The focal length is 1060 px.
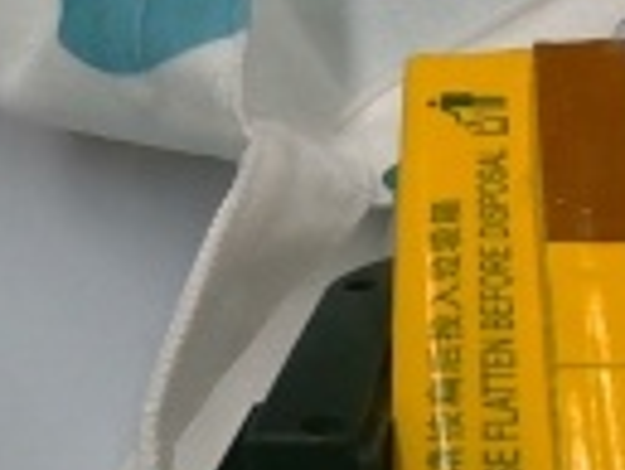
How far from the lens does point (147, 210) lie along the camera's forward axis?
252 mm

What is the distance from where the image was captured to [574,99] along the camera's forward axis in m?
0.078

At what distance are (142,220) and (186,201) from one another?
10 millimetres

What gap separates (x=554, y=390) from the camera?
0.063 metres

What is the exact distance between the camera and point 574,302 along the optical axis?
0.066 metres

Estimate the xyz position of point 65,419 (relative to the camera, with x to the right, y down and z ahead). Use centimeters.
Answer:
(-4.6, 3.6, 22.0)

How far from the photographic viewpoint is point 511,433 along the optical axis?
2.44 inches

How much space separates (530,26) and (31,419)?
0.124 meters

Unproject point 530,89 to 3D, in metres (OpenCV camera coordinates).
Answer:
(0.017, -0.011, 0.080)

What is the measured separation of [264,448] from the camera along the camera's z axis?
0.066m

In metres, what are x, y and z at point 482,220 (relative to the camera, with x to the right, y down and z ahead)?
(0.012, -0.001, 0.073)

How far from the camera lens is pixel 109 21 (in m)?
0.204

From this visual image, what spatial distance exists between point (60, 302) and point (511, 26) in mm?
112

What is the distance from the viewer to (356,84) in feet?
0.694

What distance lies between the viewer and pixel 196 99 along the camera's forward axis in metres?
0.187

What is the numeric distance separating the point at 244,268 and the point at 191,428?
0.027 m

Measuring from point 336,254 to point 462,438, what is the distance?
13.7 cm
